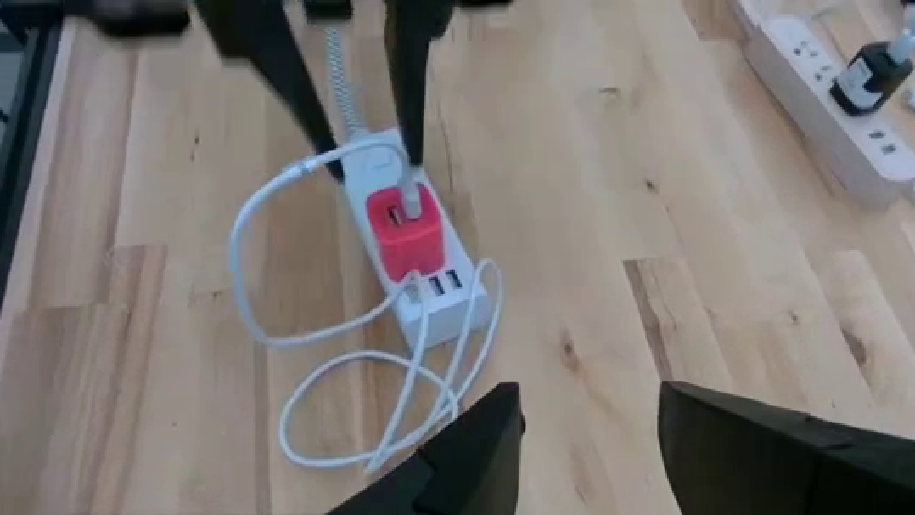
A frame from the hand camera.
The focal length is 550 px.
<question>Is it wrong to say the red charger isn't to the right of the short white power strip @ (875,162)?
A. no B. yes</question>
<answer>A</answer>
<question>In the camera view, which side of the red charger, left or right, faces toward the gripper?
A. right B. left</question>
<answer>A</answer>
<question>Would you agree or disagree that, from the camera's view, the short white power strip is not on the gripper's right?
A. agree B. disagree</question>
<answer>B</answer>
